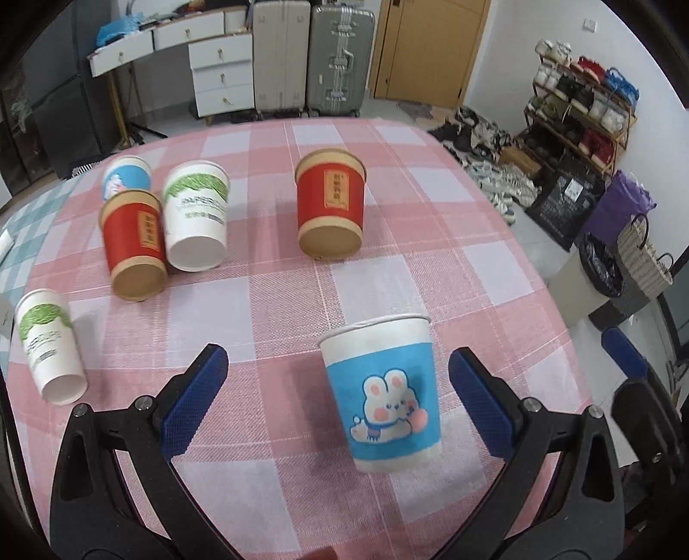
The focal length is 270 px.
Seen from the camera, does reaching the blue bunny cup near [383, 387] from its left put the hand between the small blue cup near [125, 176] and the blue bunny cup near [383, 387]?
yes
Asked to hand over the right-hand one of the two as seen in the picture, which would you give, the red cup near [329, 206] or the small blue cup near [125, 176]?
the red cup
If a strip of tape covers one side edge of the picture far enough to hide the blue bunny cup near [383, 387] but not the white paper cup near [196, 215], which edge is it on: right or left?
right
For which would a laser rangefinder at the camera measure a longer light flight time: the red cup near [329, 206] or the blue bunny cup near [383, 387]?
the red cup
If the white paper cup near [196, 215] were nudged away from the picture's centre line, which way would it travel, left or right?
left
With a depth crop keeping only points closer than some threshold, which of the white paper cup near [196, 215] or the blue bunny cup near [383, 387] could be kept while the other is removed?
the blue bunny cup
